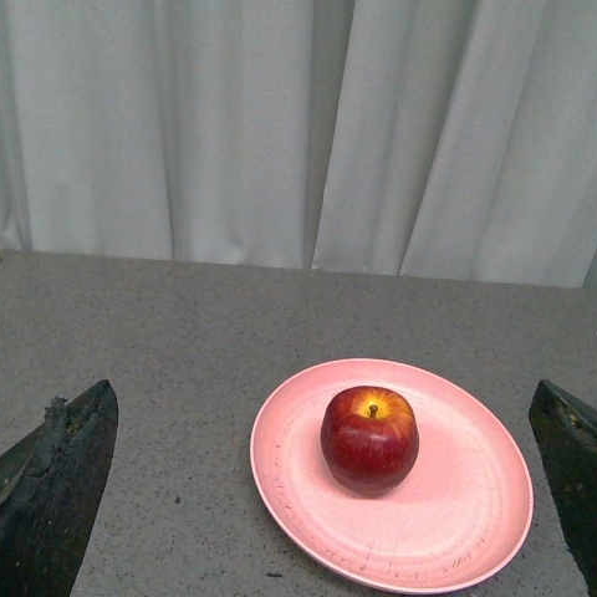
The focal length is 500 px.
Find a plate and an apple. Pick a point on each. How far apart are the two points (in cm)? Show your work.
Plate: pixel (452, 525), depth ~ 37.7 cm
Apple: pixel (368, 428), depth ~ 36.3 cm
Offset across the image ~ 10.3 cm
Depth offset = 37.7 - 36.3 = 1.4 cm
Straight-line distance = sqrt(offset across the image**2 + depth offset**2) = sqrt(10.3**2 + 1.4**2) = 10.4 cm
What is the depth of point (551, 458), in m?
0.092
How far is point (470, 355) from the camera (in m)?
0.571
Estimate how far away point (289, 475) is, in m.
0.406
